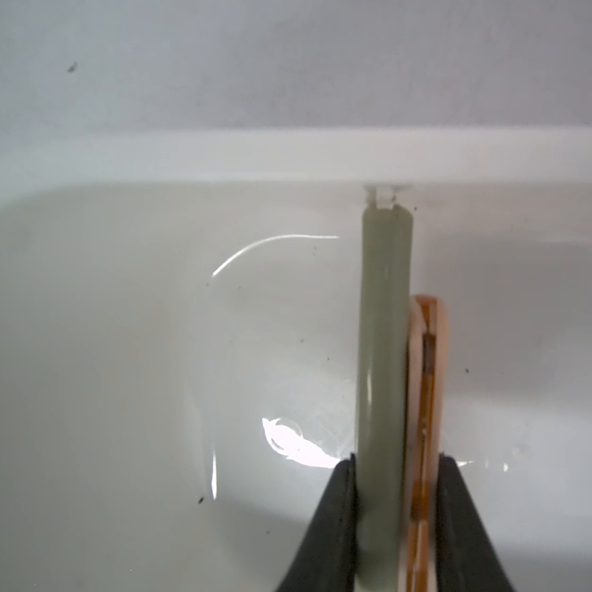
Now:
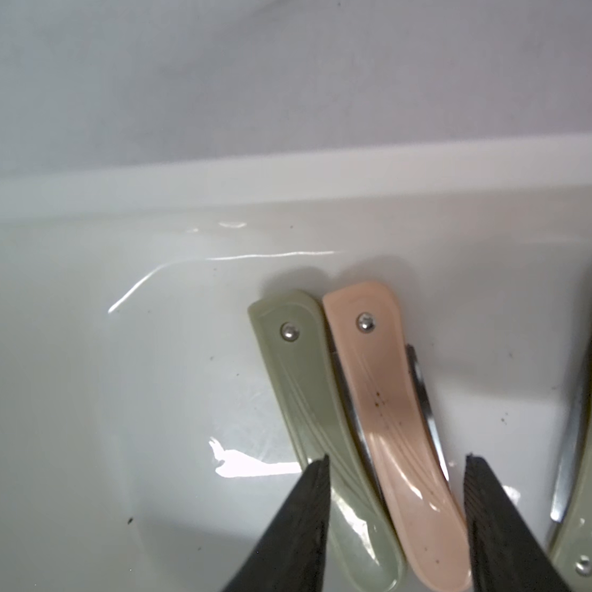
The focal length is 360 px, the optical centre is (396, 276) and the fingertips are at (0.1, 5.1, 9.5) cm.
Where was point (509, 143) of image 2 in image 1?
out of view
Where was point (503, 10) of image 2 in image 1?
out of view
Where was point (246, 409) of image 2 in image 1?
[333, 396]
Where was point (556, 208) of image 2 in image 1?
out of view
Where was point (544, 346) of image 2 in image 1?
out of view
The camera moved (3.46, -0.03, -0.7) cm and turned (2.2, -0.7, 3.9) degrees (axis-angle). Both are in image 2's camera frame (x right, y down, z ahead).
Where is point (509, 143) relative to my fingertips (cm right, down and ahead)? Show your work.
Same point in image 1: out of view, so can't triangulate
Estimated depth ≈ 10.5 cm
Right of the camera ≈ 3.3 cm
Down from the camera ≈ -3.6 cm
Offset = (right, down, depth) - fingertips = (3.3, -3.6, 10.5) - (0.1, 5.1, 9.5) = (3.2, -8.7, 1.0) cm
Is that point where the fingertips would close? no
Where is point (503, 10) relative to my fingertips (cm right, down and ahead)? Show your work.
Same point in image 1: out of view, so can't triangulate
Estimated depth ≈ 10.0 cm
Right of the camera ≈ 3.0 cm
Down from the camera ≈ -6.9 cm
Offset = (right, down, depth) - fingertips = (3.0, -6.9, 10.0) - (0.1, 5.1, 9.5) = (2.9, -12.0, 0.5) cm
Is that point where the fingertips would close? no
